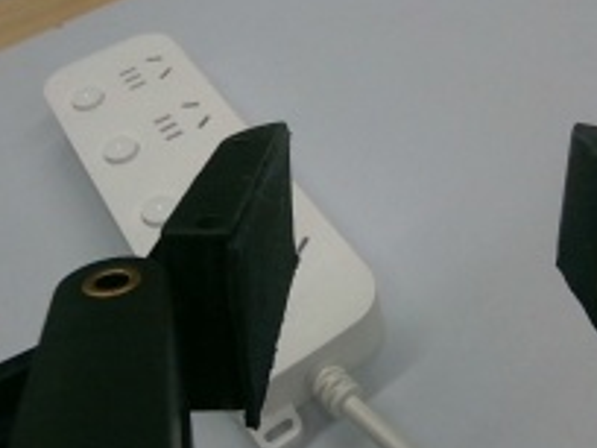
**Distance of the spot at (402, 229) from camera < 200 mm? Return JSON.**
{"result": false}

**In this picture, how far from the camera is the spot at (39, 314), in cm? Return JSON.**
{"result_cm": 27.9}

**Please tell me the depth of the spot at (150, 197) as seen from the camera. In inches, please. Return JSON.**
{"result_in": 10.5}

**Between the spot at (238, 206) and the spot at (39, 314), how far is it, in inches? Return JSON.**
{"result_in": 8.7}

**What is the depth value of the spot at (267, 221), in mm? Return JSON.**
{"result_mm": 95}

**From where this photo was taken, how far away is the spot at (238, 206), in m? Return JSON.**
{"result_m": 0.087}

